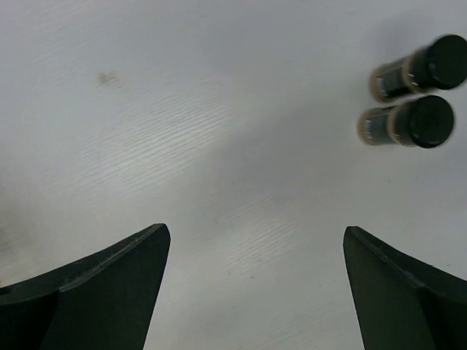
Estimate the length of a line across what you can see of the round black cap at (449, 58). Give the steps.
Actual size ≈ 3.8 cm
Edge pixels: (439, 38), (461, 83)
Size in the image = sqrt((461 - 439)^2 + (83 - 38)^2) = 50 px
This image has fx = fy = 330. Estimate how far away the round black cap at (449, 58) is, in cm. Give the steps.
Depth = focal length * actual size / size in the image = 330 * 3.8 / 50 = 25.1 cm
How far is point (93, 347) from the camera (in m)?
0.09
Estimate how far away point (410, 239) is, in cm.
38.1
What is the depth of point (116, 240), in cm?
33.5
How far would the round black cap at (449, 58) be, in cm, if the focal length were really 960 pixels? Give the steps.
Depth = focal length * actual size / size in the image = 960 * 3.8 / 50 = 73.0 cm
